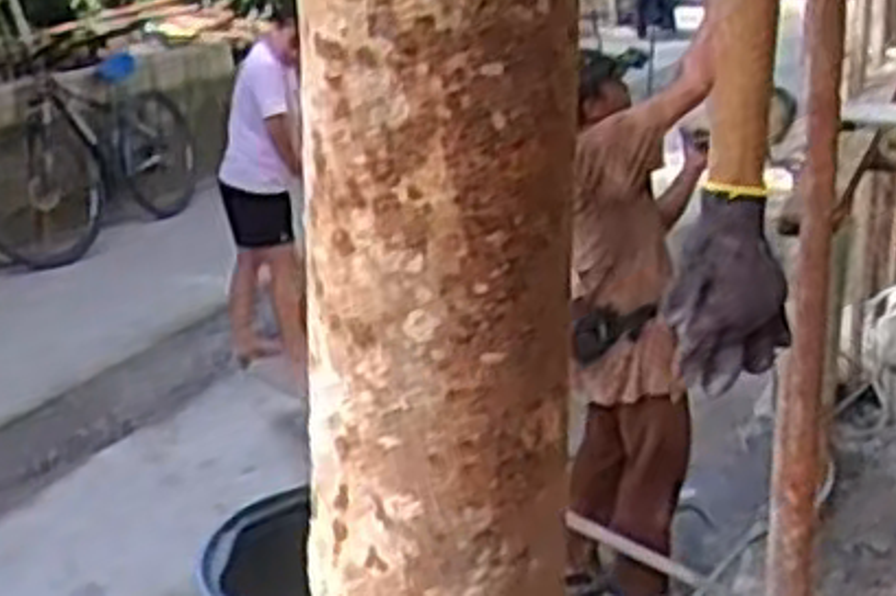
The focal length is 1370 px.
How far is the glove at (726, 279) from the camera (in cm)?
112.6
